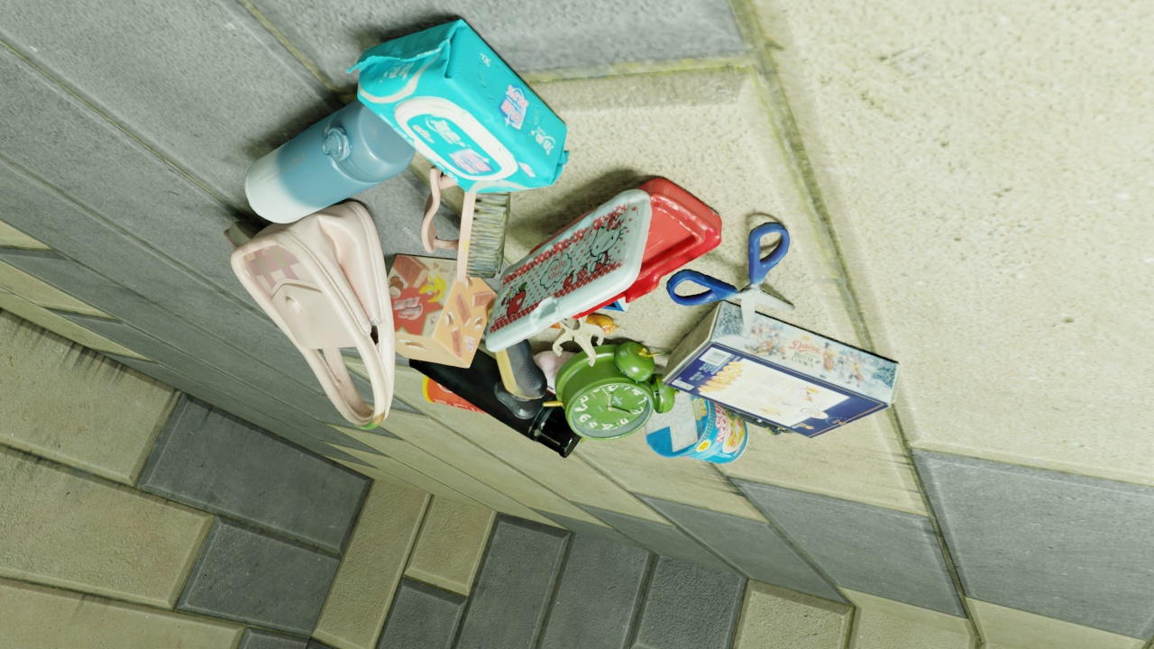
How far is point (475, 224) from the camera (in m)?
0.66
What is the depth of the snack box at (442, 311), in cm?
90.1
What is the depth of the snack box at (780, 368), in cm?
83.5
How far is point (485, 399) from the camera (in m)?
1.05
